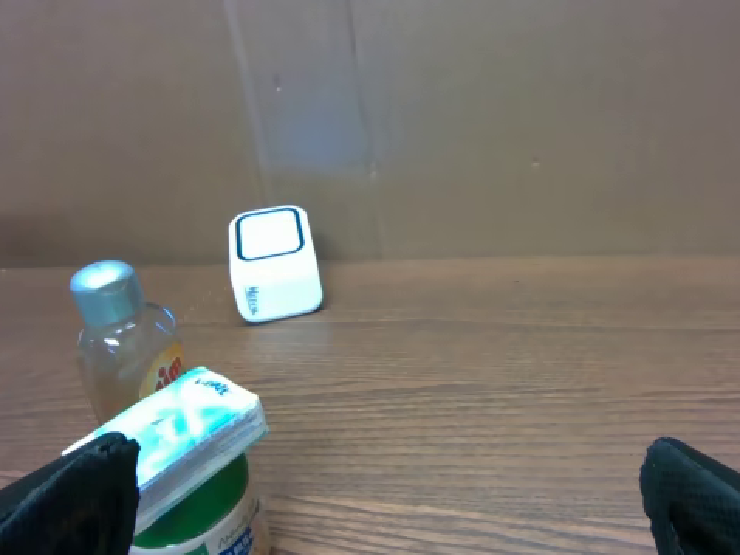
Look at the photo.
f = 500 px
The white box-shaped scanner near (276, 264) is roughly 8.9 cm across.
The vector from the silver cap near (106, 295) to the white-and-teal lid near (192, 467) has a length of 10.3 cm.
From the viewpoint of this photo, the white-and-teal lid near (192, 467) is 21.8 cm away.
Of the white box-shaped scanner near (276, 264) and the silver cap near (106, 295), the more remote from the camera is the white box-shaped scanner.
